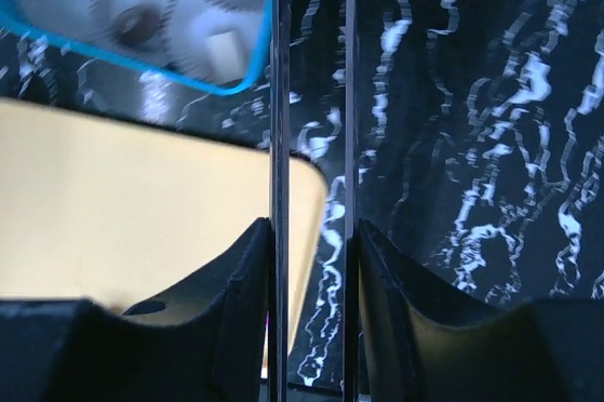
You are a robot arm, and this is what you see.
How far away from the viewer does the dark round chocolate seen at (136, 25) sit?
Maybe 32.1 cm.

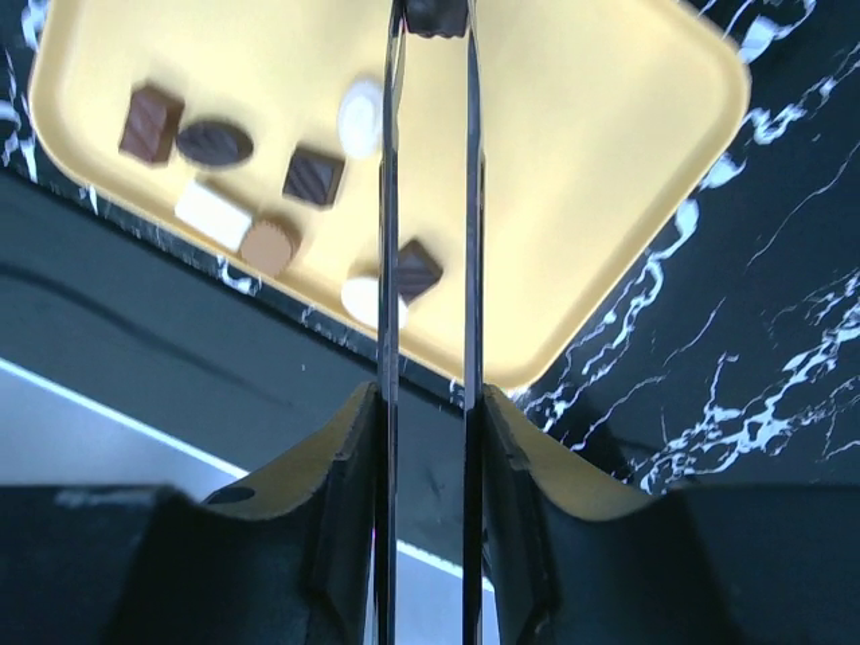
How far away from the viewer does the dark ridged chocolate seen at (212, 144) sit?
Maybe 26.1 cm.

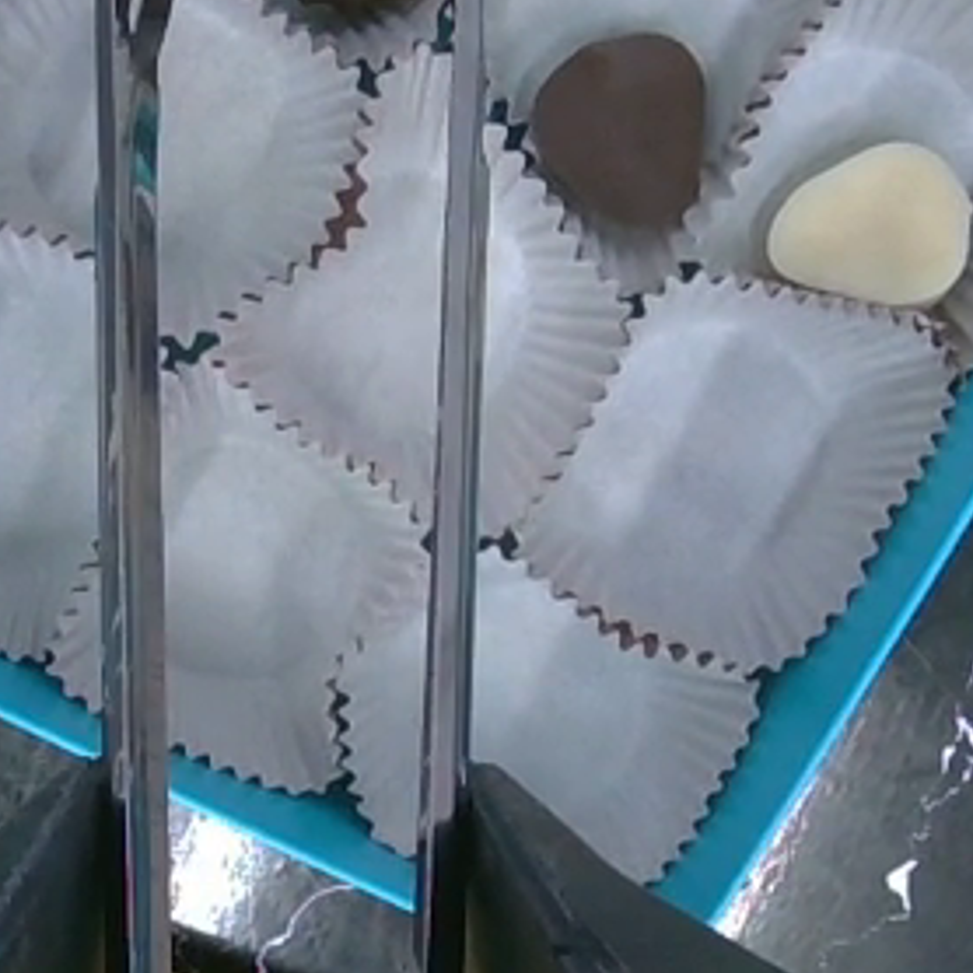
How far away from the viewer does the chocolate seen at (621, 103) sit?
Maybe 24.3 cm.

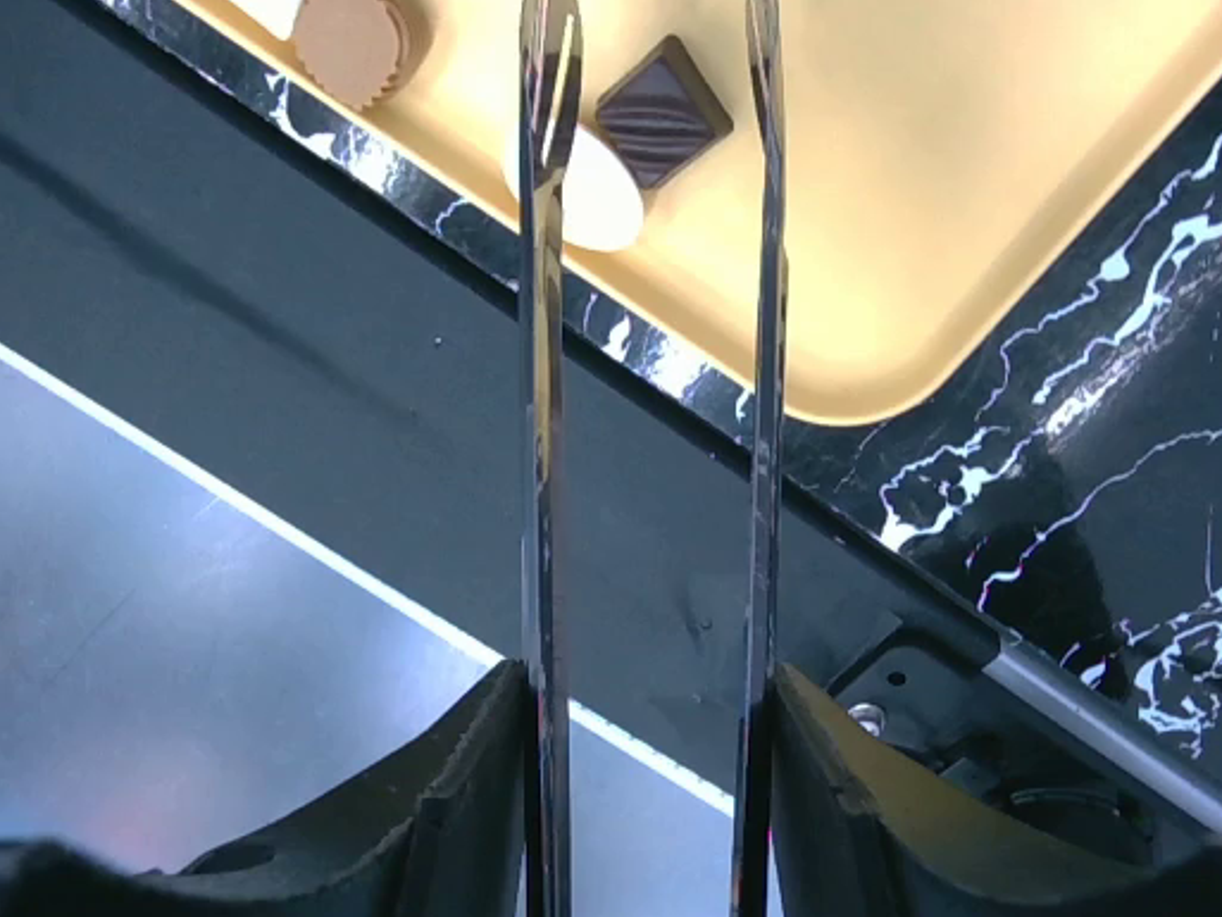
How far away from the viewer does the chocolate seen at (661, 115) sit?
Maybe 22.6 cm.

